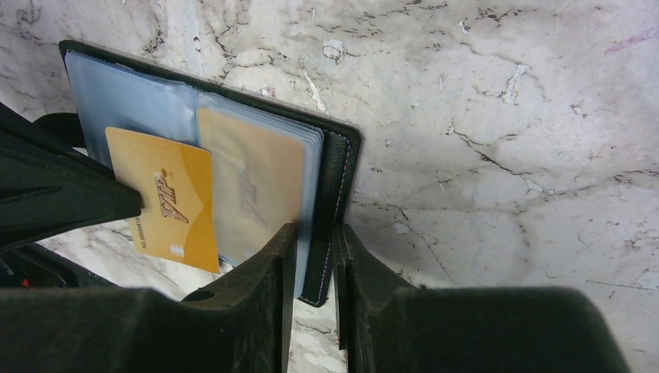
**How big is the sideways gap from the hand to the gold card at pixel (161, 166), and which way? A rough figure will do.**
About 8 cm to the left, I think.

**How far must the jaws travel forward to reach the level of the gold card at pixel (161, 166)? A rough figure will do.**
I'd say 3 cm.

